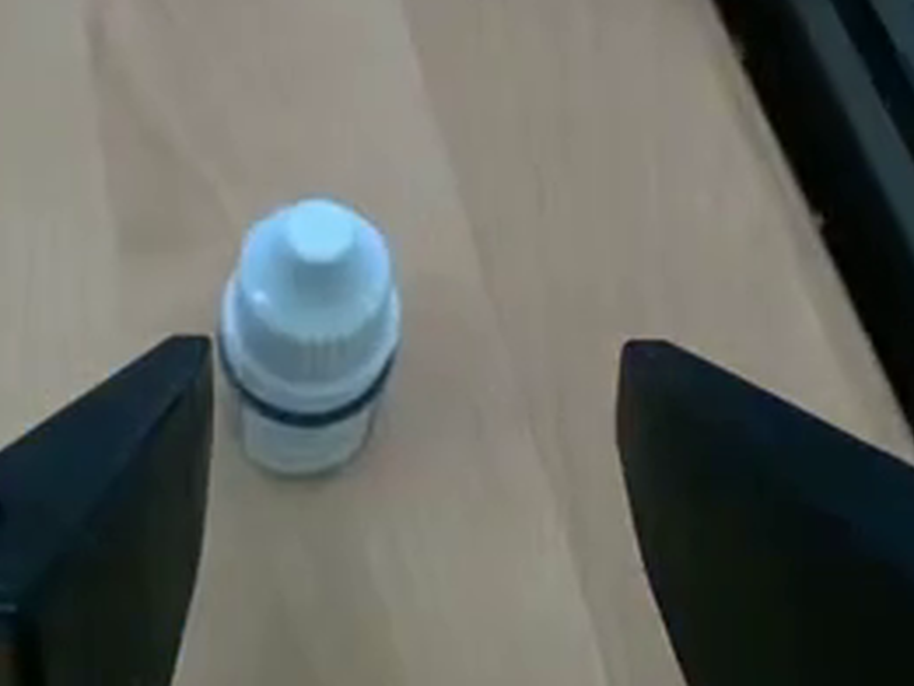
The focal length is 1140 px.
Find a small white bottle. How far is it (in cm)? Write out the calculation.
Pixel: (309, 302)
Edges: (222, 337), (397, 337)
Apparent size = 397 − 222 = 175 px
Actual size ≈ 1.8 cm
Depth = focal length × actual size ÷ apparent size = 1140 × 1.8 ÷ 175 = 11.7 cm
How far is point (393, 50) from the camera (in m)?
0.171
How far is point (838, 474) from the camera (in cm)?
7.6
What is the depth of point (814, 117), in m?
0.169
